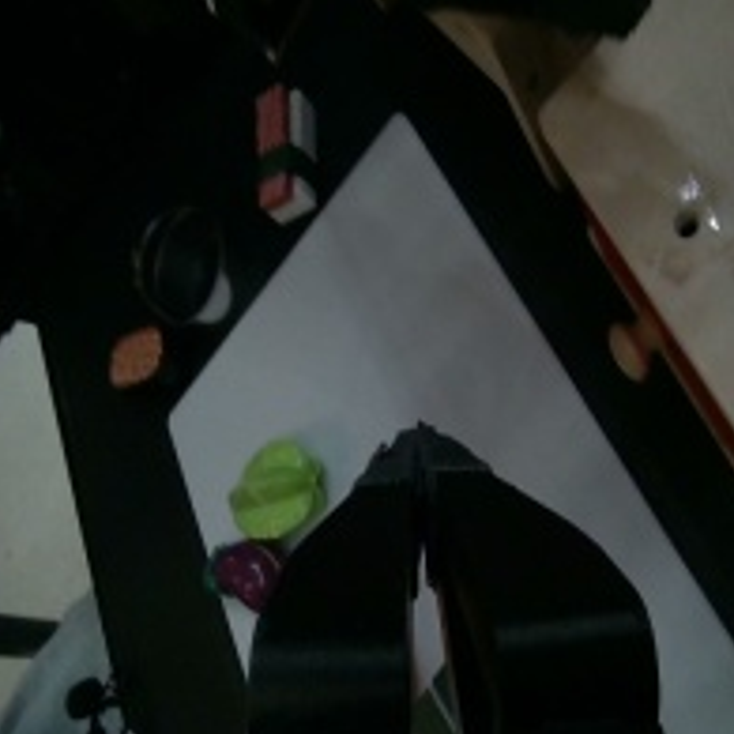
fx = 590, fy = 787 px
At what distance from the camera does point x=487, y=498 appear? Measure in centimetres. In camera coordinates, point x=487, y=498 has a depth of 10.4 centimetres.
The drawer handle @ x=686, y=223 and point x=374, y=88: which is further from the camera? Of the drawer handle @ x=686, y=223 and point x=374, y=88, the one with the larger depth is point x=374, y=88.
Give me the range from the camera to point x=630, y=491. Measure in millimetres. Point x=630, y=491 appears at a camera distance of 305 millimetres.
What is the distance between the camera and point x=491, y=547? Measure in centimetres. The z-distance from the camera to point x=491, y=547 is 8.9 centimetres.
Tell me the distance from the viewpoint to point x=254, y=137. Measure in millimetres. The distance from the camera to point x=254, y=137 is 508 millimetres.
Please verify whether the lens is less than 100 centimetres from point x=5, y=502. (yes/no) No.
